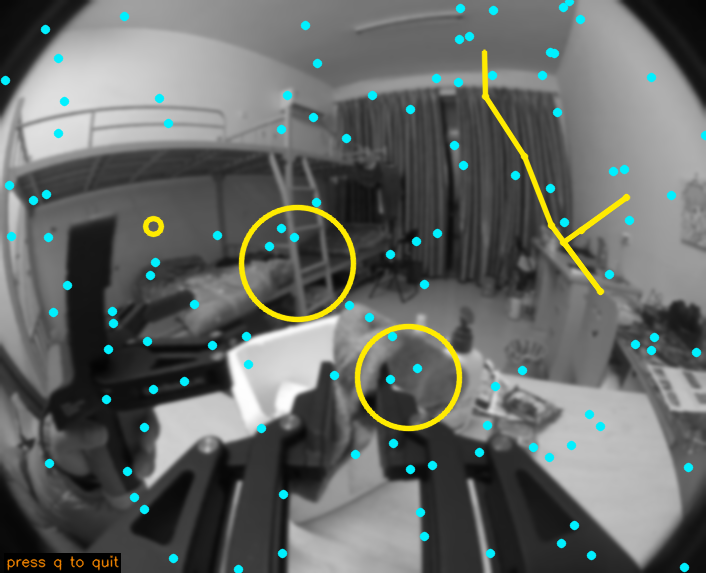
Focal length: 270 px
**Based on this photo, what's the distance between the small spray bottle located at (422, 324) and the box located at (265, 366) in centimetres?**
26 centimeters.

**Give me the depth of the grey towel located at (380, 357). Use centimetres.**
11 centimeters.

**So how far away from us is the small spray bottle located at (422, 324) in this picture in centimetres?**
45 centimeters.

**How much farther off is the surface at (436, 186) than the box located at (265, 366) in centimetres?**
292 centimeters.

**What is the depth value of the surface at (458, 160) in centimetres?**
309 centimeters.

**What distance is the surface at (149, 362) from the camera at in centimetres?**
11 centimeters.

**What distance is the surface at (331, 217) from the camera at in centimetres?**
396 centimeters.

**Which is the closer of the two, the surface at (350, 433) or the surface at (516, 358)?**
The surface at (350, 433).

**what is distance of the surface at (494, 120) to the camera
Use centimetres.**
250 centimeters.

